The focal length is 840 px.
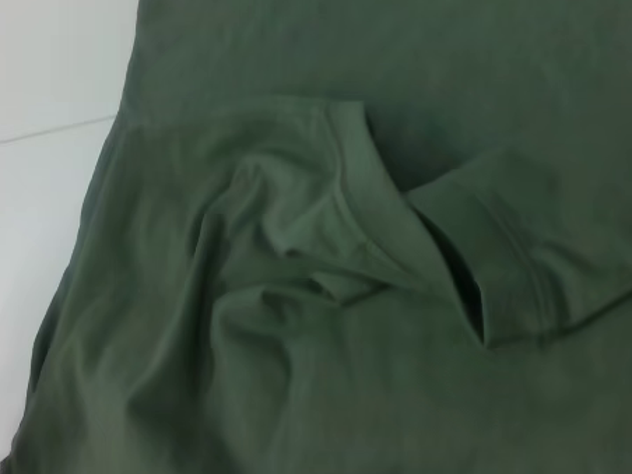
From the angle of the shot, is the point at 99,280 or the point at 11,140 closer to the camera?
the point at 99,280

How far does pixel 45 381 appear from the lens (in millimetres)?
530

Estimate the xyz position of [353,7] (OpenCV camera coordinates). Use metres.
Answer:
(0.022, -0.138, 0.512)

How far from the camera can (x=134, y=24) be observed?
68.8 cm

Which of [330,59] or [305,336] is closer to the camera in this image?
[305,336]

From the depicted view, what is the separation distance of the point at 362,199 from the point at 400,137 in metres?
0.077

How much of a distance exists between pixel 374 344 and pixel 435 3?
0.196 m

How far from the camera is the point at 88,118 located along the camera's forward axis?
66.9 centimetres

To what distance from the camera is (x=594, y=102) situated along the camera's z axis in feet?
1.207

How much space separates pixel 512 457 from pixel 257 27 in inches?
13.73

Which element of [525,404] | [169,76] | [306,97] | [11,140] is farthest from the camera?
[11,140]

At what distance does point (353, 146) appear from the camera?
412 millimetres

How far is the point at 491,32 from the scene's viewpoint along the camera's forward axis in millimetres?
431

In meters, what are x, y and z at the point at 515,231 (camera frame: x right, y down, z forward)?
(0.081, -0.002, 0.342)

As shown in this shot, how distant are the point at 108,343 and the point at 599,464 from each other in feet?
1.043

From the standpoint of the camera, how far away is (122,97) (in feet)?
2.100

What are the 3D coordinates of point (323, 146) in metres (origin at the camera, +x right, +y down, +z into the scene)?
(0.004, -0.050, 0.465)

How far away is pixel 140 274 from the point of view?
1.753ft

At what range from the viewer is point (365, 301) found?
16.13 inches

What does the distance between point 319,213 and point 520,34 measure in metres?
0.134

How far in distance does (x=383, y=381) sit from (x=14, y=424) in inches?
11.55

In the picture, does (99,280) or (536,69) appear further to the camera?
(99,280)

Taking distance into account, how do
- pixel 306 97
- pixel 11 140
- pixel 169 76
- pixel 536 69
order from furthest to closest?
pixel 11 140, pixel 169 76, pixel 306 97, pixel 536 69
